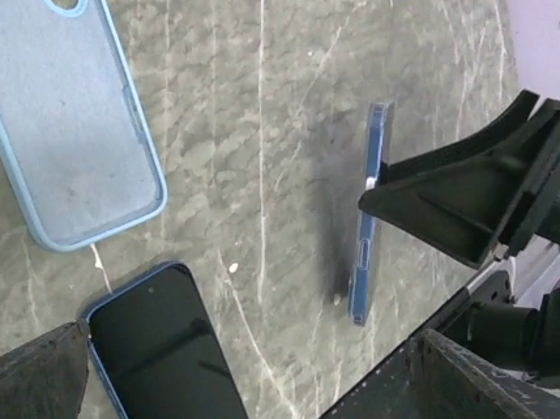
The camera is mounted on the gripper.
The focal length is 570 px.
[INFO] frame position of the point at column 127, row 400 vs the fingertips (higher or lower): lower
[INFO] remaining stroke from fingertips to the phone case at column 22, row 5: 180 millimeters
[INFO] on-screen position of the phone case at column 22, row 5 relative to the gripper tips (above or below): above
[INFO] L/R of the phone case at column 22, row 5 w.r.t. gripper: left
